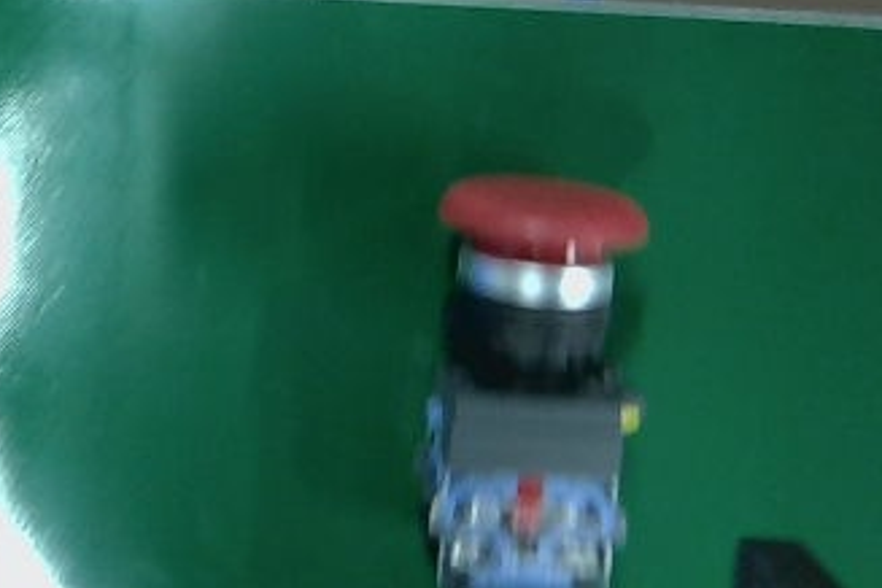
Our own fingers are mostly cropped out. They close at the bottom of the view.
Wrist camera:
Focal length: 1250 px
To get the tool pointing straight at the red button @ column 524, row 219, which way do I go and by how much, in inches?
1.5 inches to the right; 1.1 inches up

